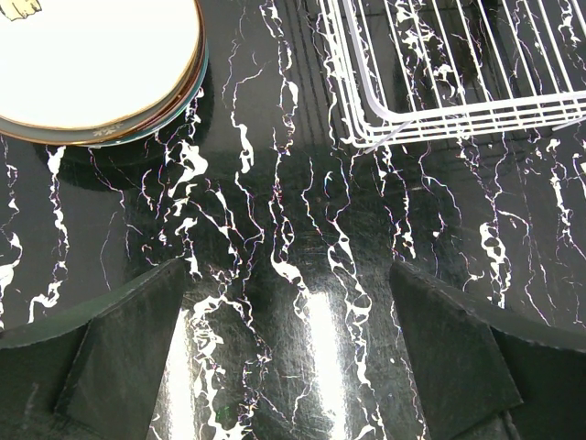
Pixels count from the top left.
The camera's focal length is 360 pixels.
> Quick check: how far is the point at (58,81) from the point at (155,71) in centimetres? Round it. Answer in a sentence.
As the crow flies, the point at (58,81) to the point at (155,71) is 7 cm.
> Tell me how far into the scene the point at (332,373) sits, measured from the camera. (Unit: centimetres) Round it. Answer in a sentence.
The depth of the point at (332,373) is 32 cm.
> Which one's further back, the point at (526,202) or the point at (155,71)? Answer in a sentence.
Of the point at (526,202) and the point at (155,71), the one farther from the camera is the point at (526,202).
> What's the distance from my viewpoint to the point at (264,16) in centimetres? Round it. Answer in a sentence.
The point at (264,16) has a depth from the camera of 39 cm.
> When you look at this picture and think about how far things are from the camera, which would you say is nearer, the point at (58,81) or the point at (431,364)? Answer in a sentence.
Comparing how far the point at (58,81) and the point at (431,364) are from the camera, the nearer is the point at (431,364).
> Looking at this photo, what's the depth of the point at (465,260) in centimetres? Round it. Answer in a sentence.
The point at (465,260) appears at a camera distance of 36 cm.
